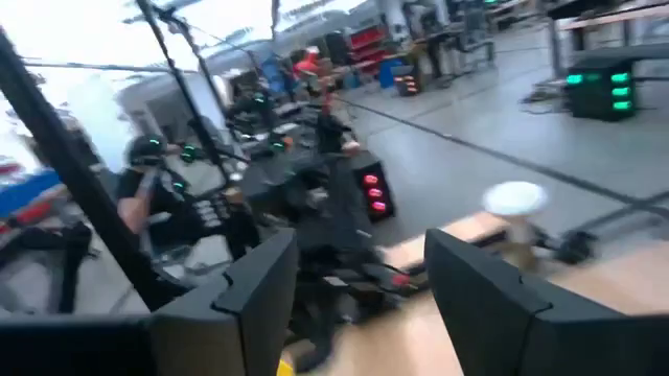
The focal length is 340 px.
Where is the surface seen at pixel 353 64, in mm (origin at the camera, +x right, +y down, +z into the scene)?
(324, -1883, 5273)

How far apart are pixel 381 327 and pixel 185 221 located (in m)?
1.788

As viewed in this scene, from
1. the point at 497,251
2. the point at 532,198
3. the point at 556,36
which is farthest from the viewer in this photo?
the point at 556,36

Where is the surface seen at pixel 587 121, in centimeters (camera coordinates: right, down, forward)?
(219.2, -55.0, 289.9)

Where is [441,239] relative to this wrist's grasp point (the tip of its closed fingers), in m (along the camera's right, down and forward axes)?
(0.020, -0.003, -0.014)

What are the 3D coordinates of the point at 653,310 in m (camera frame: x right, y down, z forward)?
(0.321, 0.125, 0.339)

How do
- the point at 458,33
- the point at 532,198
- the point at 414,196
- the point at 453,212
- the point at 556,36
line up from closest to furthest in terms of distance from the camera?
the point at 532,198 < the point at 453,212 < the point at 414,196 < the point at 556,36 < the point at 458,33

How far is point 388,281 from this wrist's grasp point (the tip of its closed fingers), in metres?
0.623

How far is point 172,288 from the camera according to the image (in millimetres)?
611

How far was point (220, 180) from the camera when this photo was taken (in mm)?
2056

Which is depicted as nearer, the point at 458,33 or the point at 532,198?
the point at 532,198

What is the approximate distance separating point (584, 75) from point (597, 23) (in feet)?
1.317

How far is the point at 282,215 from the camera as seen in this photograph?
39.3 centimetres

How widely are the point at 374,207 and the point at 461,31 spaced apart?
145.92 inches

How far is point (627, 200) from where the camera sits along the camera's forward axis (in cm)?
190.1

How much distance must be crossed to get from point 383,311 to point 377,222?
6.509ft

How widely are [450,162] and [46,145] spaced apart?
304.6cm

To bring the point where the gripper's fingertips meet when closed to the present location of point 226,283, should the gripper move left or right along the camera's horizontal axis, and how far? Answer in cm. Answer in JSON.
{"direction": "left", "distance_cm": 3.2}

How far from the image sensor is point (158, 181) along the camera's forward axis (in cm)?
201.4

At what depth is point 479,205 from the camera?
7.760ft

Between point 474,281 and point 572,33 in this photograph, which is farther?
point 572,33

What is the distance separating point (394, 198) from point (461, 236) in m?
2.126

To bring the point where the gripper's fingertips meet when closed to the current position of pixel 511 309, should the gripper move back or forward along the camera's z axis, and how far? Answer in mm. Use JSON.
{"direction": "back", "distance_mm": 45}

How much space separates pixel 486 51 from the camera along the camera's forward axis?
16.467 feet

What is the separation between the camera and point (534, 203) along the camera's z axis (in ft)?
1.743

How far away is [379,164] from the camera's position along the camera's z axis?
8.320ft
